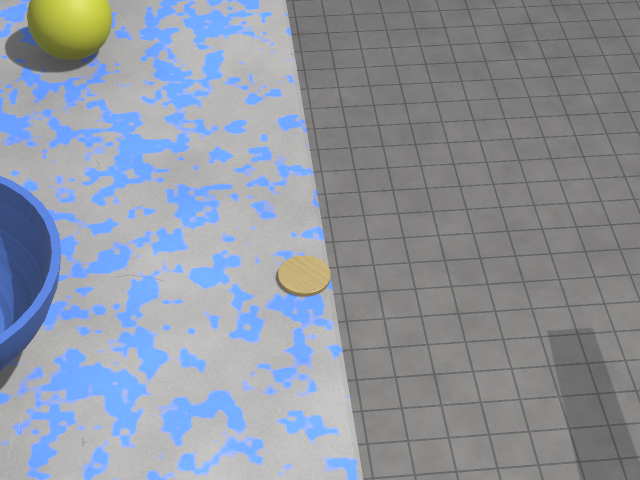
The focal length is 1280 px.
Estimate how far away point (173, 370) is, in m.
0.429
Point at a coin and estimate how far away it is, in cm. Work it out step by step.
Pixel: (304, 275)
Edges: (278, 275), (330, 275)
Size in the image = 330 - 278 = 52 px
Physical size: about 1.9 cm
Distance from the camera = focal length * physical size / size in the image = 1280 * 1.9 / 52 = 46.8 cm
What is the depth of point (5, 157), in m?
0.505
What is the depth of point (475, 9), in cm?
203.7
